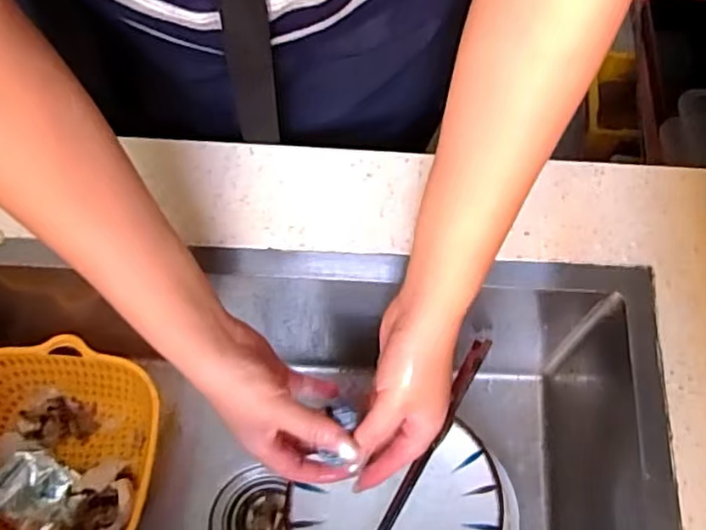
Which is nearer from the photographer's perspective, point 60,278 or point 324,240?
point 324,240

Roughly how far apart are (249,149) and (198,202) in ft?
0.206

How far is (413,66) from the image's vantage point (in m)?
0.570

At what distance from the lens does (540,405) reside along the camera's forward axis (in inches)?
25.58

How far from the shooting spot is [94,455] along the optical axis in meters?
0.647

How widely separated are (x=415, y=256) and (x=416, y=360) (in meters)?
0.074

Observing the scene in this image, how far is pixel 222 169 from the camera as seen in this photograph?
548mm

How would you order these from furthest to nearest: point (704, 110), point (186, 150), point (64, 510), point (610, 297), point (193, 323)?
point (704, 110) → point (64, 510) → point (186, 150) → point (610, 297) → point (193, 323)

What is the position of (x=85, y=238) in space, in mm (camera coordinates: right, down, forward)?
(-157, -14, 395)

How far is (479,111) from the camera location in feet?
1.316

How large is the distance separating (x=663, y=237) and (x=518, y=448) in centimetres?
26.3

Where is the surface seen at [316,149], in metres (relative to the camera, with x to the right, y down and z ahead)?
(-0.029, -0.095, 0.552)

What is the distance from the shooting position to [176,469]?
653 millimetres

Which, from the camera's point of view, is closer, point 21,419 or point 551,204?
point 551,204

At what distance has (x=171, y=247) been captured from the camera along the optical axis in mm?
429

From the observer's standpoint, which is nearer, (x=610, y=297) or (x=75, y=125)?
(x=75, y=125)

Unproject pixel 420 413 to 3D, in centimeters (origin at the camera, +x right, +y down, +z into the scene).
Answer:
(5.0, 10.7, 44.4)

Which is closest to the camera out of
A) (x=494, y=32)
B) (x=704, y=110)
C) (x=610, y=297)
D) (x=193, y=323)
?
(x=494, y=32)

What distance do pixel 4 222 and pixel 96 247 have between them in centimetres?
17.6

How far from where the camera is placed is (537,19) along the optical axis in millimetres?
365

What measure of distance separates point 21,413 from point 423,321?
45.7 centimetres

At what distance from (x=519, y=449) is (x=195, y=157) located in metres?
0.422

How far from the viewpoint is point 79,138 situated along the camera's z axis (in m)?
0.397
